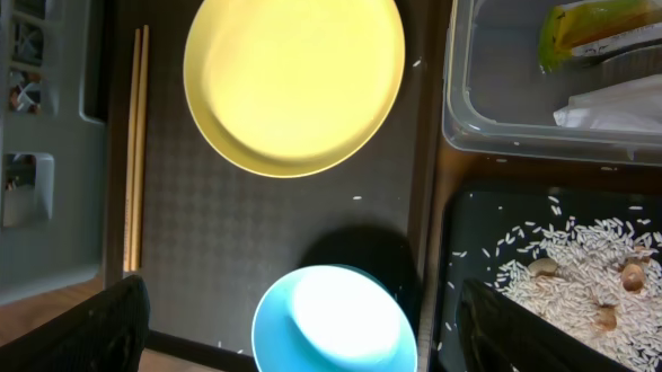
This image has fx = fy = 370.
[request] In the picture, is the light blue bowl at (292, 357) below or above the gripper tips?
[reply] below
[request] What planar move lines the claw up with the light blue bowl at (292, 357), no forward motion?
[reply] 0.5 cm to the left, then 17.9 cm down
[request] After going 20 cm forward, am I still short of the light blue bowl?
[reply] no
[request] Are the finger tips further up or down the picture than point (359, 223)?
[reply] down
